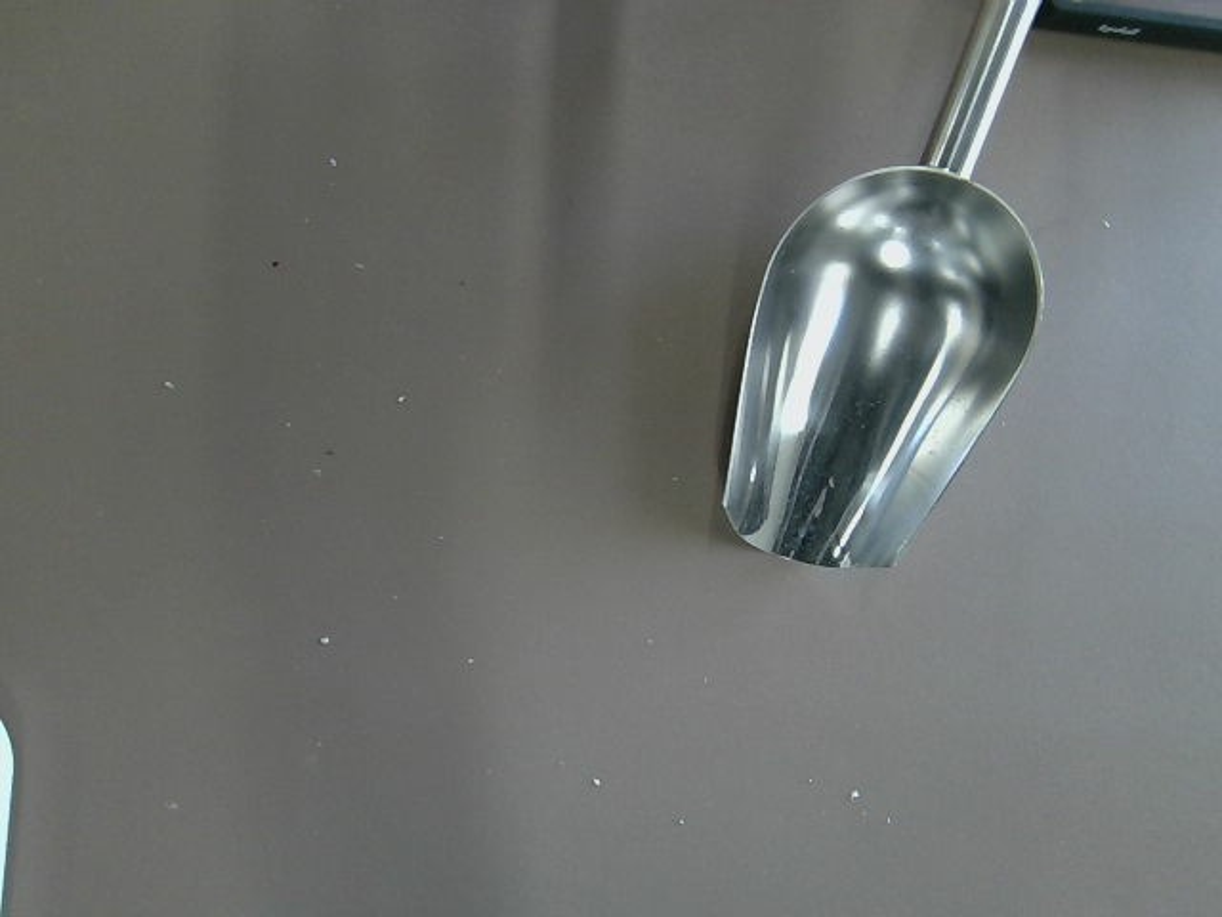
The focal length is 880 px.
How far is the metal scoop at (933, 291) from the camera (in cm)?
31.7
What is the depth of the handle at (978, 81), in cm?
29.9
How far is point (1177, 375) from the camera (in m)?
0.358
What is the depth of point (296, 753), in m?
0.340
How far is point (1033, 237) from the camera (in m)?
0.352
